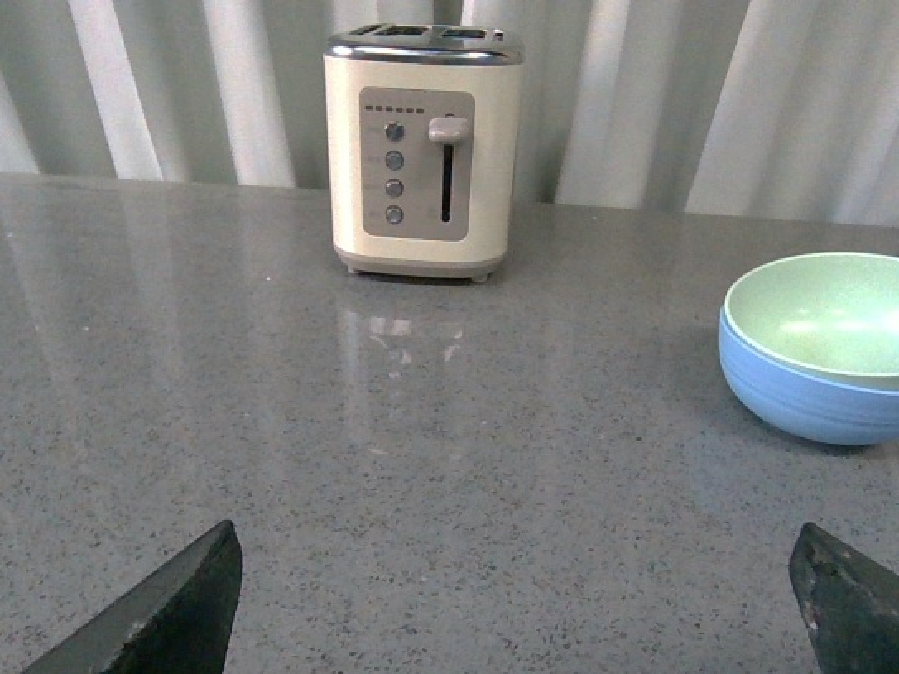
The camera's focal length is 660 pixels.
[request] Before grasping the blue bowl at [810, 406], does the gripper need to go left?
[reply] No.
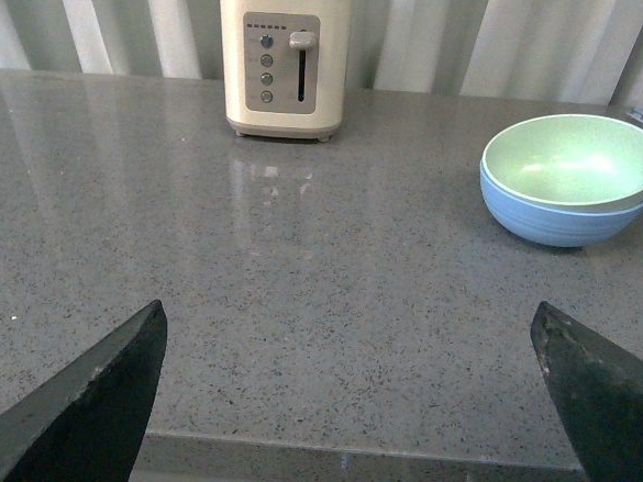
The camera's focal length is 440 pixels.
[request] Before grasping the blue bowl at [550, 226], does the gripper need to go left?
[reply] No.
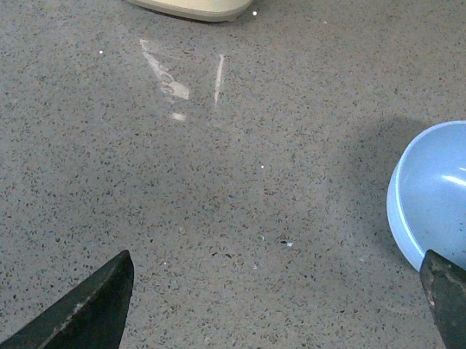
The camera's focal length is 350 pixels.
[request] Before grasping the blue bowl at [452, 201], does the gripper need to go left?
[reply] No.
